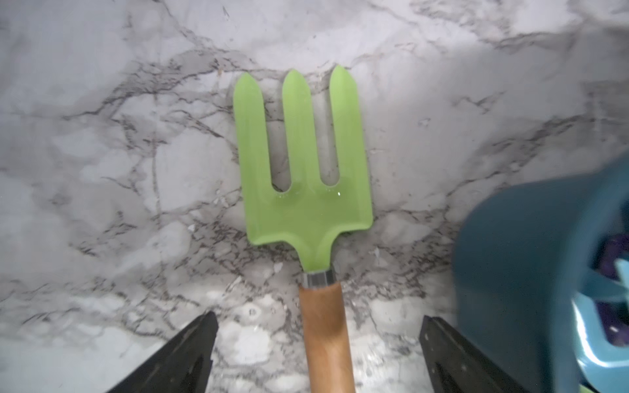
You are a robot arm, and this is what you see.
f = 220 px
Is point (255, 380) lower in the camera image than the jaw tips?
Yes.
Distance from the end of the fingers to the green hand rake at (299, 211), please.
Something like 5.2 centimeters.
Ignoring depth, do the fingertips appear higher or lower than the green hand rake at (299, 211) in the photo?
In the photo, the fingertips appear lower than the green hand rake at (299, 211).
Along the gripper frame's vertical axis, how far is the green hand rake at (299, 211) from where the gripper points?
Shift 2.8 centimeters up.
